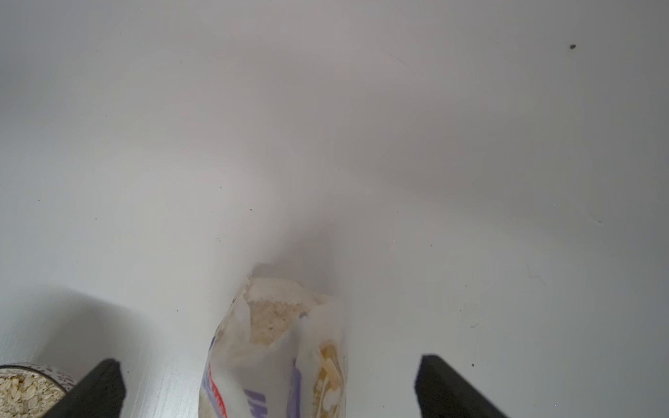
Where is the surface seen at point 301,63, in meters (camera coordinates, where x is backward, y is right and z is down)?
(-0.307, -0.034, -0.132)

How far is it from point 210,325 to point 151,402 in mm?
72

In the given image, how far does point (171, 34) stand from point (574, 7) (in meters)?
0.414

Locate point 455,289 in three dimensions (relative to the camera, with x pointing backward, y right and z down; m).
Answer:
(-0.313, 0.101, 0.064)

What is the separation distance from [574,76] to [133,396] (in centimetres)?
49.4

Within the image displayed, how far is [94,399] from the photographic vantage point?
0.073 m

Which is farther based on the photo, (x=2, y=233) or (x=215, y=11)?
(x=215, y=11)

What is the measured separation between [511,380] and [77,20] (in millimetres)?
497

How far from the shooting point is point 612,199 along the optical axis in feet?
1.176

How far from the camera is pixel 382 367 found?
11.42 inches

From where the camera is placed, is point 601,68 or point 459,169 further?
point 601,68

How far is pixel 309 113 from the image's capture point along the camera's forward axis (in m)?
0.303

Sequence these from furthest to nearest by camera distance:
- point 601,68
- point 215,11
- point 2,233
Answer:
point 601,68
point 215,11
point 2,233

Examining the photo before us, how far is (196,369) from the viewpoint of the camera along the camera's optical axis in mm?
256

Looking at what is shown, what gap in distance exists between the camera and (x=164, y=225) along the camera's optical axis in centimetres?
26.1

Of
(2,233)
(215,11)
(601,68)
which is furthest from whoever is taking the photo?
(601,68)

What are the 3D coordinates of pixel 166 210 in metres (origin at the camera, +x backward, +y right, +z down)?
(-0.262, -0.148, 0.001)

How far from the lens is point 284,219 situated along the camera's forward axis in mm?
285

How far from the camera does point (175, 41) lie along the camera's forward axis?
0.282 metres

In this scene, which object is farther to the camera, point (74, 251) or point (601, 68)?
point (601, 68)

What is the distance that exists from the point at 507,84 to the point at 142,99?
35.3 cm

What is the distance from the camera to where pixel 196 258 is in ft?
0.866

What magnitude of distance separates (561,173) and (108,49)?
0.443 meters
